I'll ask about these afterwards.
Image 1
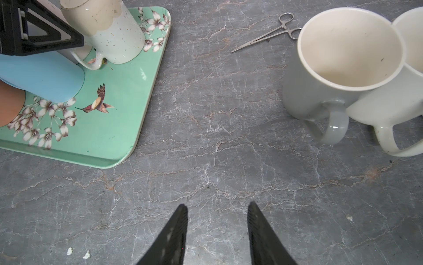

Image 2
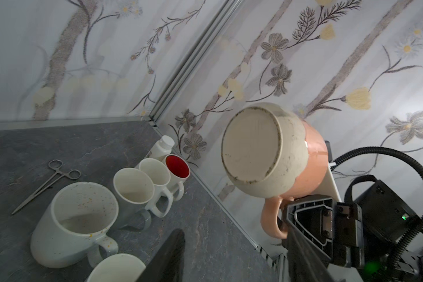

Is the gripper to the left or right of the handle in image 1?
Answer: Left
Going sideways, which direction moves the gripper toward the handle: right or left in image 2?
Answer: Left
